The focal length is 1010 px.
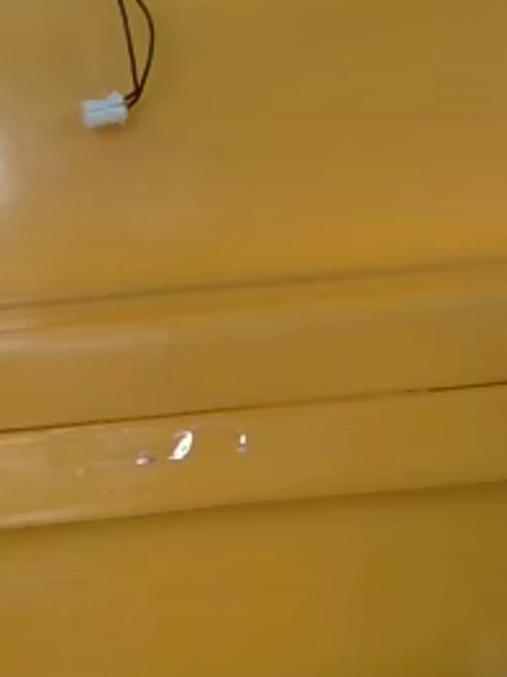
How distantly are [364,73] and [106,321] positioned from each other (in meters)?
0.093

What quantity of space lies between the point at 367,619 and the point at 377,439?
8.2 centimetres

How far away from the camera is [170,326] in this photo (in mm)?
155

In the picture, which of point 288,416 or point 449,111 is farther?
point 449,111

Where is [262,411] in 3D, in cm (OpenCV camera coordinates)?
(0.1, 1.1, 15.5)

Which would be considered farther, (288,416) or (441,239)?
(441,239)

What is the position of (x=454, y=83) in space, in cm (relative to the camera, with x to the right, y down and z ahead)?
(4.1, -5.2, 22.0)

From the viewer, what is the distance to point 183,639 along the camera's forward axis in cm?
21.9

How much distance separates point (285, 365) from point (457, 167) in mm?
85

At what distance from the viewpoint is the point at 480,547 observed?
0.224 metres

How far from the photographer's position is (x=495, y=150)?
0.726ft

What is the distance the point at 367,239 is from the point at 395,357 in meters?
0.068

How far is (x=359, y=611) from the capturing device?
0.222m

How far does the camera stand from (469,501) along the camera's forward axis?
22.3 centimetres

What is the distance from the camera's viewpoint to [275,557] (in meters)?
0.220

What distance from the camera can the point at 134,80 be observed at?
0.706 feet

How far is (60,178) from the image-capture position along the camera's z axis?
21.5 centimetres

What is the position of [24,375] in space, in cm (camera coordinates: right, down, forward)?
(-3.5, 0.6, 15.3)

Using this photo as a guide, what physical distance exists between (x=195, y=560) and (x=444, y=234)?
0.088 m

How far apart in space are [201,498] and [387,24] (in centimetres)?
11.5
